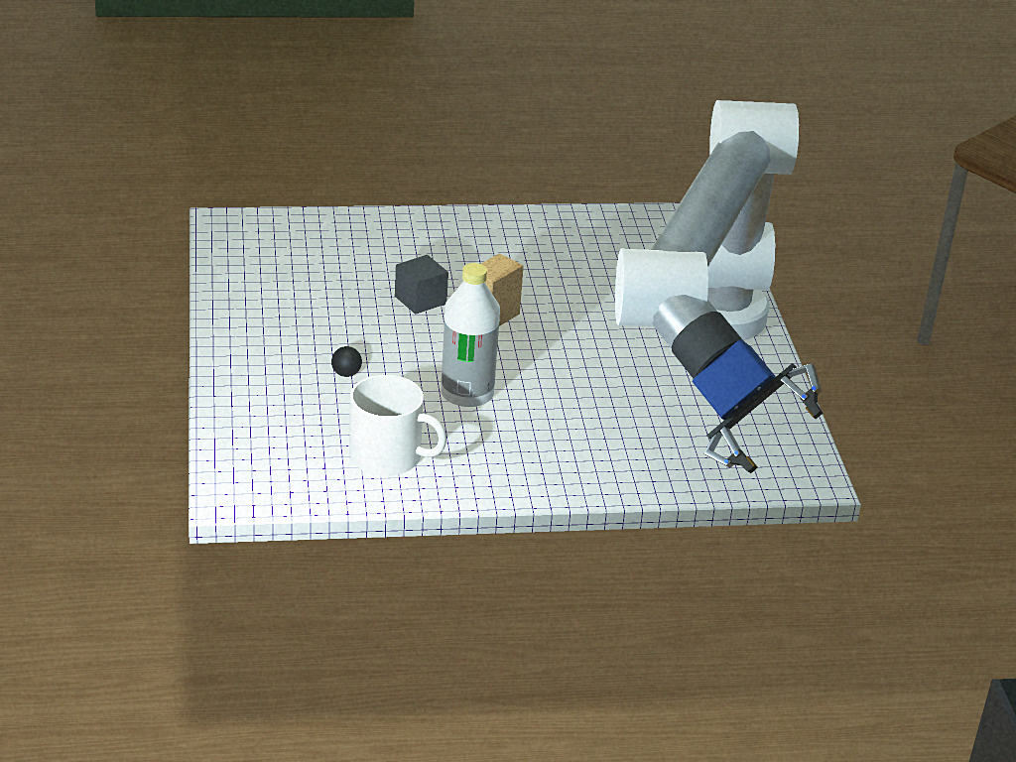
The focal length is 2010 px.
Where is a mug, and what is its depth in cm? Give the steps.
Pixel: (389, 426)
Endpoints: (397, 376), (397, 473)
Size in pixels = 473 - 376 = 97 px
Real size: about 12.1 cm
Distance = focal length * real size / size in pixels = 2010 * 12.1 / 97 = 250.7 cm
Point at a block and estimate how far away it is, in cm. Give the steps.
Pixel: (421, 284)
Endpoints: (395, 292), (448, 275)
Size in pixels = sqrt((448 - 395)^2 + (292 - 275)^2) = 56 px
Real size: about 7.9 cm
Distance = focal length * real size / size in pixels = 2010 * 7.9 / 56 = 283.6 cm
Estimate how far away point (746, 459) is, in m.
2.308
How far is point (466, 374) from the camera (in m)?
2.547
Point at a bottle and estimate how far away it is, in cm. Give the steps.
Pixel: (470, 340)
Endpoints: (443, 333), (497, 336)
Size in pixels = sqrt((497 - 443)^2 + (336 - 333)^2) = 54 px
Real size: about 6.7 cm
Distance = focal length * real size / size in pixels = 2010 * 6.7 / 54 = 249.4 cm
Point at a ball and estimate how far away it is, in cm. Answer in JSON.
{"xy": [346, 361], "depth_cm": 258.6}
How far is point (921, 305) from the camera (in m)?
4.380
